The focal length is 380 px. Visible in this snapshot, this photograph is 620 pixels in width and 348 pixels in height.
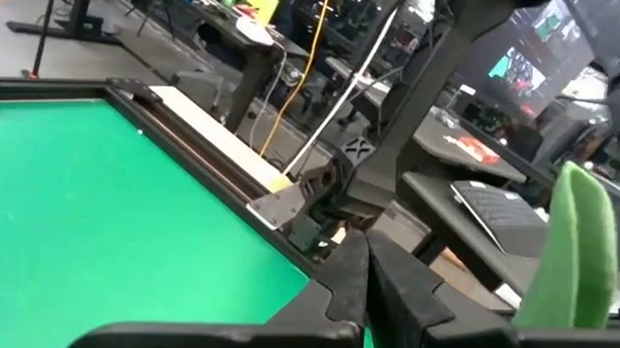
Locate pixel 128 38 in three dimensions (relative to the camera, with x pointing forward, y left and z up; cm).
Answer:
(323.8, 151.6, 113.2)

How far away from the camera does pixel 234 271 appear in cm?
41.7

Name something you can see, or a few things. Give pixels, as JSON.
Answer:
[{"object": "green leaf", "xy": [566, 251]}]

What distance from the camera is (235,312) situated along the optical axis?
0.373 m

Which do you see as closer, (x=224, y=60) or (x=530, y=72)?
(x=530, y=72)

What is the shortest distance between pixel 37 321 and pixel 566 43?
1.236m

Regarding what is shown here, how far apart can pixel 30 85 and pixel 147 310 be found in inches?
13.39

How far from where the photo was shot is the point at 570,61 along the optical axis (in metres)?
1.092

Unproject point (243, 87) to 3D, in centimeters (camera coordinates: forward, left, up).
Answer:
(229.4, 39.1, 51.0)

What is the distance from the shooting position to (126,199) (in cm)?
42.3

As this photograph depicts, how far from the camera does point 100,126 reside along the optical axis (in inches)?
19.96

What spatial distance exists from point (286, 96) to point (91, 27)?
1633mm

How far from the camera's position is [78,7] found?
2.657 meters

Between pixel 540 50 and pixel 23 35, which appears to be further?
pixel 23 35

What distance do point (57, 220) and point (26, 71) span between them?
2328mm

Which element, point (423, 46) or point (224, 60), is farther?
point (224, 60)

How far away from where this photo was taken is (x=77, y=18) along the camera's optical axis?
268.8cm

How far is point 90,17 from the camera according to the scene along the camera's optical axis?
9.599 feet
